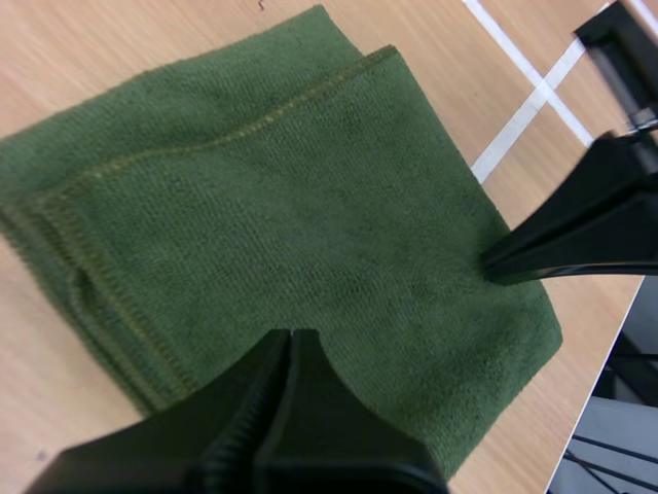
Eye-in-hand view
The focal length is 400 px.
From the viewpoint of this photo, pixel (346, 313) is 17.3 cm away.
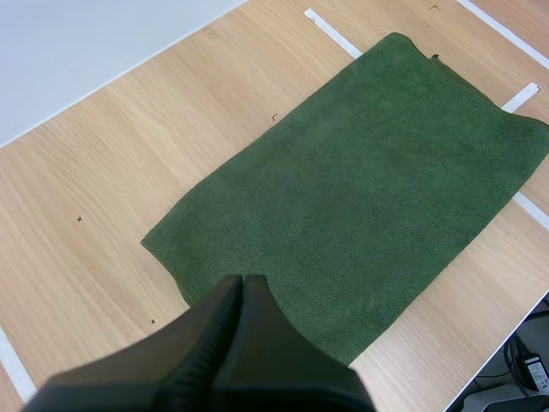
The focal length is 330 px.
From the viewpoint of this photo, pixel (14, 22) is 38.2 cm away.
